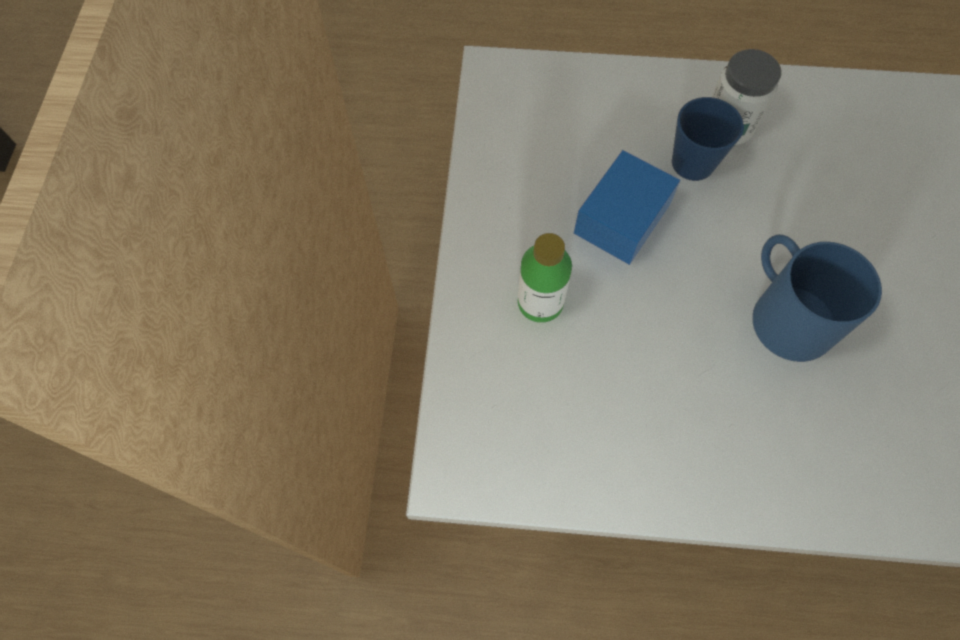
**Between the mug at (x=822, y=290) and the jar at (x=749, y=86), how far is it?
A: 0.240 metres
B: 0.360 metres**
A

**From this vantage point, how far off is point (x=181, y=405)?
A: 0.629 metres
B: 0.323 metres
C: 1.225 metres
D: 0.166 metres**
A

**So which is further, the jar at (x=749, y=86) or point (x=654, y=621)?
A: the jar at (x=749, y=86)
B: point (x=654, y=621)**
B

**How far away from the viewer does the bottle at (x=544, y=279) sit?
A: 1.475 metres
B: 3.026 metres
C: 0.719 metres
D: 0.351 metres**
C

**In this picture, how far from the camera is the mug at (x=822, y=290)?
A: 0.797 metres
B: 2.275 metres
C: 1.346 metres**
A

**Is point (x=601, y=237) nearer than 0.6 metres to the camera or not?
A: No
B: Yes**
A

